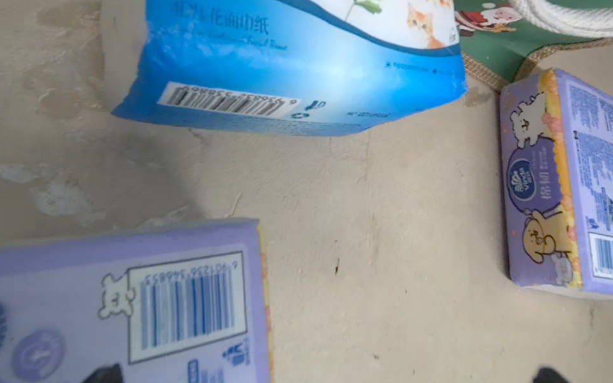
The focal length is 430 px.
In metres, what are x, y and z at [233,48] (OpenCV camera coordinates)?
(-0.022, -0.041, 0.125)

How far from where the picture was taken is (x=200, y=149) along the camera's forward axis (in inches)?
7.92

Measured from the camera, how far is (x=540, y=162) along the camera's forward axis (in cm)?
27.5

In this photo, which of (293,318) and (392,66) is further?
(293,318)

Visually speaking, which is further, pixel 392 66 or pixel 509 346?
pixel 509 346

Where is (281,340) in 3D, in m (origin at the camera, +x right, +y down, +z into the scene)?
(-0.011, 0.062, 0.214)

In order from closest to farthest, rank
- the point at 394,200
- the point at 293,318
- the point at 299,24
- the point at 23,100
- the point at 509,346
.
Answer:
1. the point at 299,24
2. the point at 23,100
3. the point at 293,318
4. the point at 394,200
5. the point at 509,346

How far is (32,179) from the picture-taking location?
6.70 inches

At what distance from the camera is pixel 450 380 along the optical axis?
0.863ft

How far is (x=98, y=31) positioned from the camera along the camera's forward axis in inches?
7.26

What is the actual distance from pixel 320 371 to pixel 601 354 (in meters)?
0.249

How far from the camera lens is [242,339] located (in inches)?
5.71

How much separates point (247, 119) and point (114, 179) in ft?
0.206

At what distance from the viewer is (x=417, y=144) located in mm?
267

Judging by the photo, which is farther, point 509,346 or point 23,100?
point 509,346

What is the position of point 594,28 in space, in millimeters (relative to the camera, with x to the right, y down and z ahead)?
(139, -73, 188)

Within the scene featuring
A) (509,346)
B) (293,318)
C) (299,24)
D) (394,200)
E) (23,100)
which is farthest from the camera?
(509,346)

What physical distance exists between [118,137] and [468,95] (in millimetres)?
228

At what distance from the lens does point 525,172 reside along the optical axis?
0.932 ft

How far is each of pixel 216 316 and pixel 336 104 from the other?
0.253 feet

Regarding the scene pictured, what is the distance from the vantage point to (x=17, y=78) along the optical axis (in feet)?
0.555

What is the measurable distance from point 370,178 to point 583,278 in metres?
0.136

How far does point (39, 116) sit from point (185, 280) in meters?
0.093
